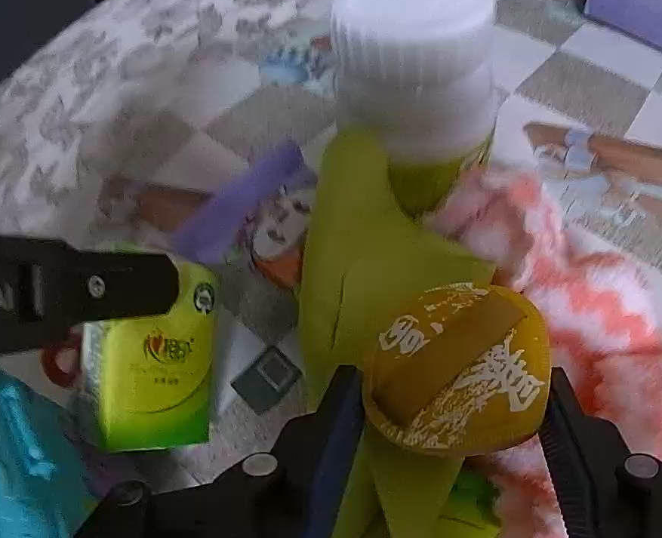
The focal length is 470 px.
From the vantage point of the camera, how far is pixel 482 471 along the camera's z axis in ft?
0.406

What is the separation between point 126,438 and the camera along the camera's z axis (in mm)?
128

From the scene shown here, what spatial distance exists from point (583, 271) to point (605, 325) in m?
0.019

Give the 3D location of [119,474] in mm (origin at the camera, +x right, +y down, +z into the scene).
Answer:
(-80, 72, 143)

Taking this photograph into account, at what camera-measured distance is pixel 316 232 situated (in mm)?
144

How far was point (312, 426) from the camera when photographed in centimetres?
9.2

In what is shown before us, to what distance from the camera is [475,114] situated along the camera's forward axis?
0.135 m

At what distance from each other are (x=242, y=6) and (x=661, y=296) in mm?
370

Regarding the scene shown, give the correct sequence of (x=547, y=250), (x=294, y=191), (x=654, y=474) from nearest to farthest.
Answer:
(x=654, y=474)
(x=547, y=250)
(x=294, y=191)

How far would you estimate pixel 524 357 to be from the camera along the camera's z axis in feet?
0.333

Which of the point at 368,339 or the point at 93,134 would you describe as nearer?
the point at 368,339

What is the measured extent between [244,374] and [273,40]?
0.235m

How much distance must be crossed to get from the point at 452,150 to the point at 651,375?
0.094m

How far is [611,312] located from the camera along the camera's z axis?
124 mm

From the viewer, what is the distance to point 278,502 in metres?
0.076

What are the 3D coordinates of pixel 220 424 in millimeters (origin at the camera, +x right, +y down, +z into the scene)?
(-46, 60, 173)

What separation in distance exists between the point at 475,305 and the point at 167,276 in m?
0.090

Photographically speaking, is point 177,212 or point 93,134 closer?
point 177,212

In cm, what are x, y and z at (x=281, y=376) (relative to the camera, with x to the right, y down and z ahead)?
(-2.0, 4.2, 17.7)

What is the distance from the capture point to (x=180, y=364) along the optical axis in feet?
0.482

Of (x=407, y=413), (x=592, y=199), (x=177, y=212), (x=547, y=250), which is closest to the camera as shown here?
(x=407, y=413)

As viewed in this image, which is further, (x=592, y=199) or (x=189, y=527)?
(x=592, y=199)

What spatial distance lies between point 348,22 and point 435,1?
0.026m
